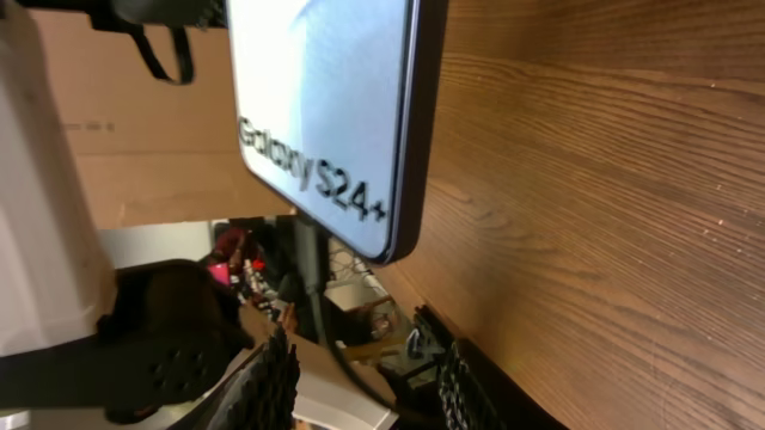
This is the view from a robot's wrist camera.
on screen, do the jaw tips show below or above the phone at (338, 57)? below
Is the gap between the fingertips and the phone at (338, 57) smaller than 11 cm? yes
